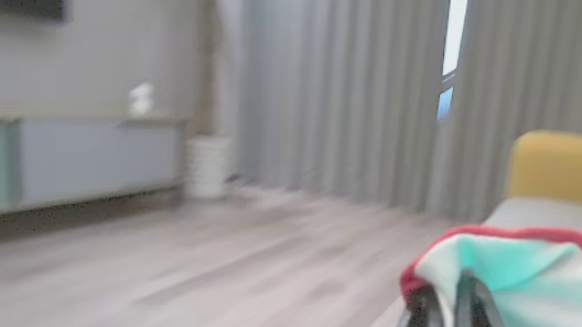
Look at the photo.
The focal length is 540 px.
Along the viewing direction, how far away is pixel (487,56)? Approximately 11.2 feet.
Roughly how far is pixel (78,108) from pixel (487,56) in the actual scene? Approximately 7.5 feet.
Guess how far pixel (261,69) is from the lens. Approximately 13.5 feet.
Estimate depth: pixel (13,78). Approximately 9.1 feet.
